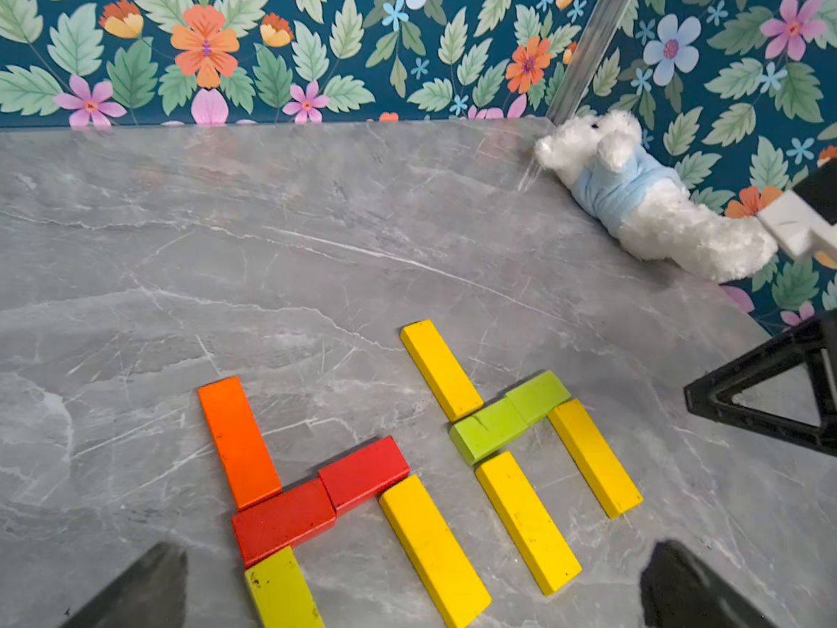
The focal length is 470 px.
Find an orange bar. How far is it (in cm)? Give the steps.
Pixel: (252, 476)
Edge pixels: (220, 381), (260, 500)
Apparent size = sqrt((260 - 220)^2 + (500 - 381)^2) = 126 px
True size: about 8.7 cm
Depth = focal length * true size / apparent size = 470 * 8.7 / 126 = 32.5 cm
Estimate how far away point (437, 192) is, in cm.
60.6
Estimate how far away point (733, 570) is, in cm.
38.1
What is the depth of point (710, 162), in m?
0.69
